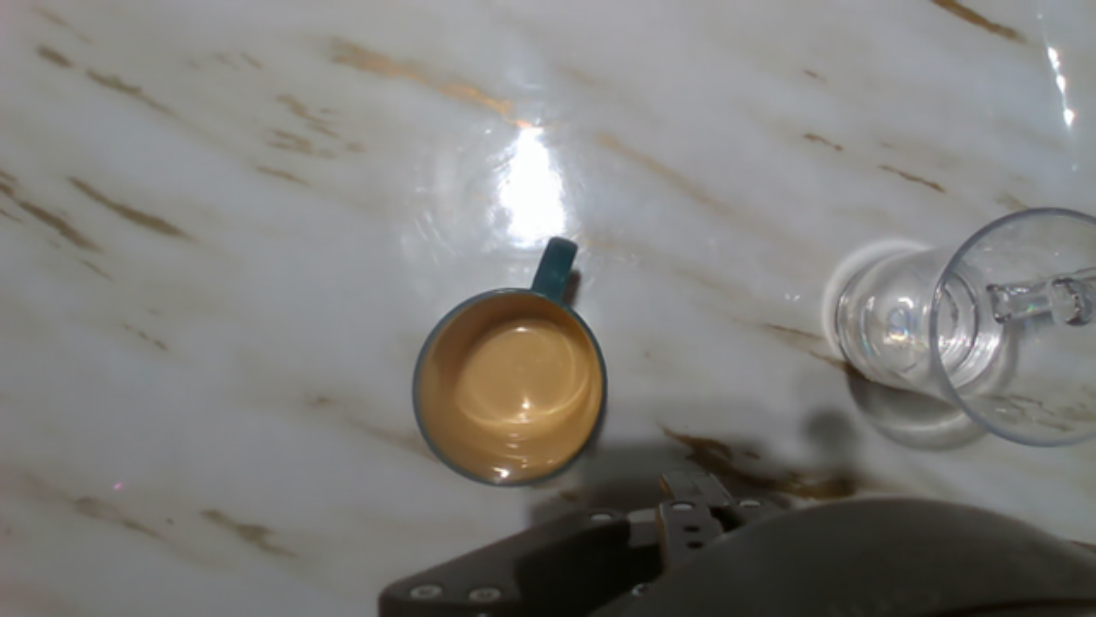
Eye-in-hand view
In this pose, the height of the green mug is 4 inches.
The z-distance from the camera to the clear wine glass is 17 inches.
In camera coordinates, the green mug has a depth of 17 inches.
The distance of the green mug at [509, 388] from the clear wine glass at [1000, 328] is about 11 inches.
